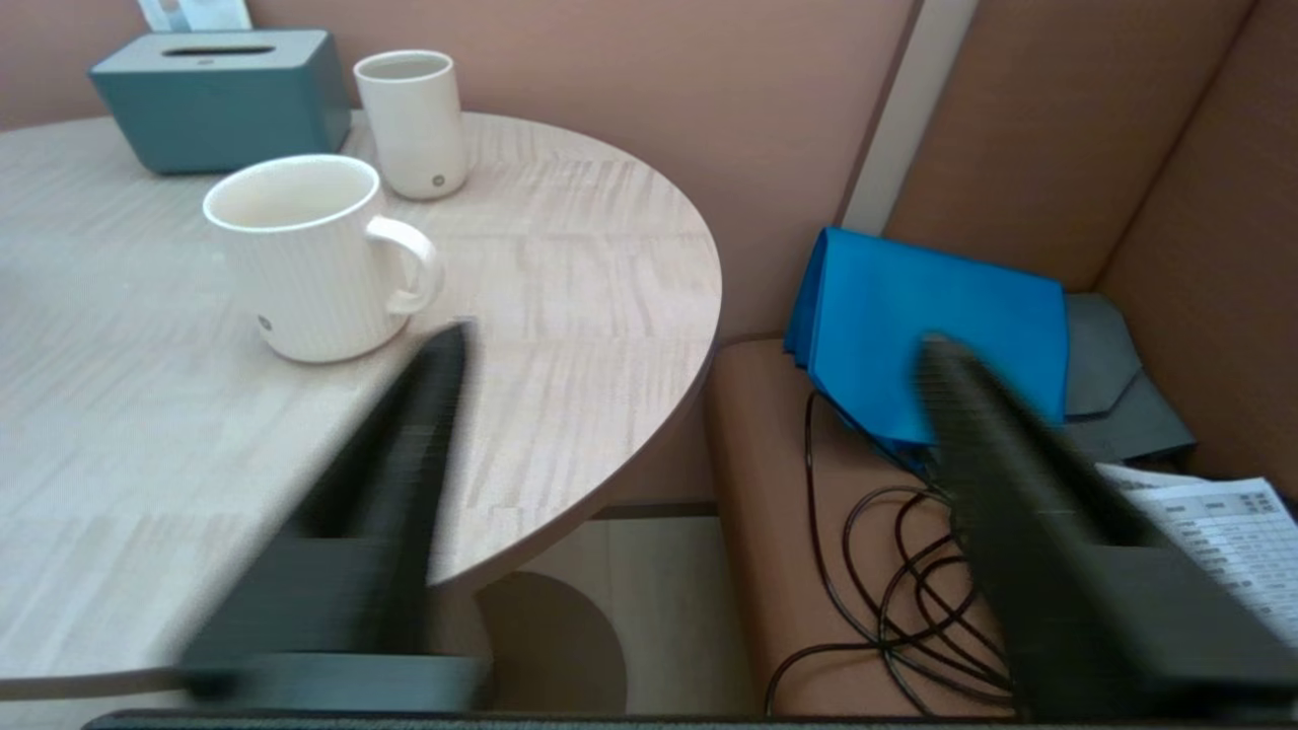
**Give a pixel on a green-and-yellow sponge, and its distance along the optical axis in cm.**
I can't spot any green-and-yellow sponge.

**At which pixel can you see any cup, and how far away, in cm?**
(x=315, y=264), 35 cm

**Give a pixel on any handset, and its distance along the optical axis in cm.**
I don't see the handset anywhere in the frame.

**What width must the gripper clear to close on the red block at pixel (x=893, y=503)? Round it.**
I don't see any red block in this image.

